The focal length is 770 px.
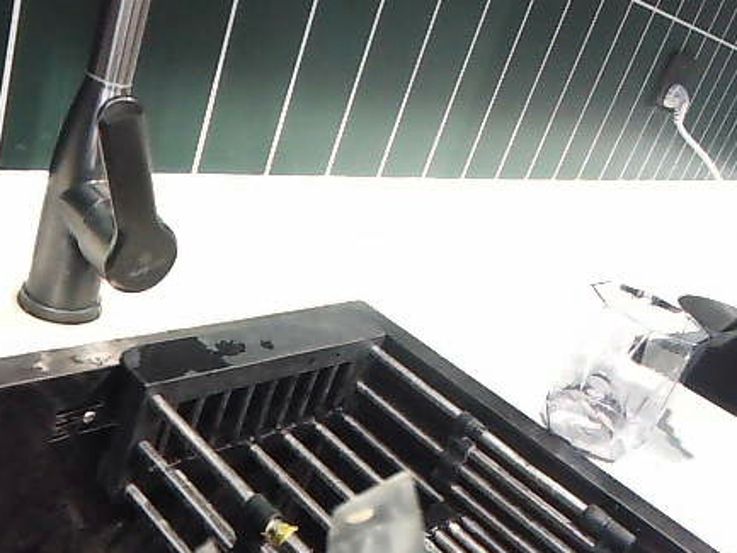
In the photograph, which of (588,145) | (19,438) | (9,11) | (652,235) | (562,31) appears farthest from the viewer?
(652,235)

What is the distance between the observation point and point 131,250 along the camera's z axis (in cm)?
38.7

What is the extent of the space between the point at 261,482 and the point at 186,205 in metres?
0.22

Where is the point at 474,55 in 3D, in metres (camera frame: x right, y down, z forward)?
(0.105, -0.221, 0.781)

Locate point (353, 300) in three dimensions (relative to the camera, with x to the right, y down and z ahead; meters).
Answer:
(-0.012, 0.019, 0.604)

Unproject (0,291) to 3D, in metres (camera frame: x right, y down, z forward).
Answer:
(-0.216, 0.009, 0.449)

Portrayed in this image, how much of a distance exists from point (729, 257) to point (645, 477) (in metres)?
0.86

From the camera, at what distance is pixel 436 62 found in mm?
741

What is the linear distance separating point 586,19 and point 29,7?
659 mm

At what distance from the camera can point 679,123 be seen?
1.18 m

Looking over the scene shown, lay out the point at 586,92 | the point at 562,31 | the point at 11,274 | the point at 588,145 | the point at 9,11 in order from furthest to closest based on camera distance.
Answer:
the point at 588,145 → the point at 586,92 → the point at 562,31 → the point at 11,274 → the point at 9,11

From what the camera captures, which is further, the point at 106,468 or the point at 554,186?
the point at 554,186

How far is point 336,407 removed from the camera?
571mm

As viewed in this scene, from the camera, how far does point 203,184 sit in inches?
23.35

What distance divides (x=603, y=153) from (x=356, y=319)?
0.68 meters

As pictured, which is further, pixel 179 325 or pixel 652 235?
pixel 652 235

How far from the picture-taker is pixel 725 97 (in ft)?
4.51

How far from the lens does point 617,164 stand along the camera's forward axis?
118.2cm

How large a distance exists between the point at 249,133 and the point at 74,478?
298 mm

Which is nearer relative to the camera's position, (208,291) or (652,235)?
(208,291)

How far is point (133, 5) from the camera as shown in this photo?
39.2cm

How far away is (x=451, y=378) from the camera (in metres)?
0.55

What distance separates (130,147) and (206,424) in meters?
0.19
